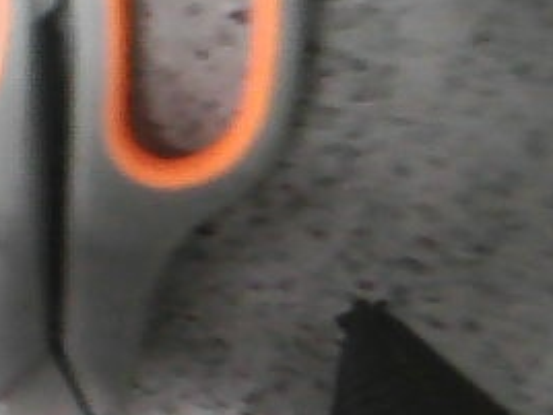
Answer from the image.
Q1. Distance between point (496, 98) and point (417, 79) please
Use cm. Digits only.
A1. 1.2

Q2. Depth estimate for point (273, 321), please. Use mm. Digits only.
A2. 165

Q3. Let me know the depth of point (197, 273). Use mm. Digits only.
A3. 162

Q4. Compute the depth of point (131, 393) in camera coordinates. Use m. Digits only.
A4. 0.165

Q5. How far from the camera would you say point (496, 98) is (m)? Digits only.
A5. 0.160

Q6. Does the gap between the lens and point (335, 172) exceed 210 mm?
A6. no

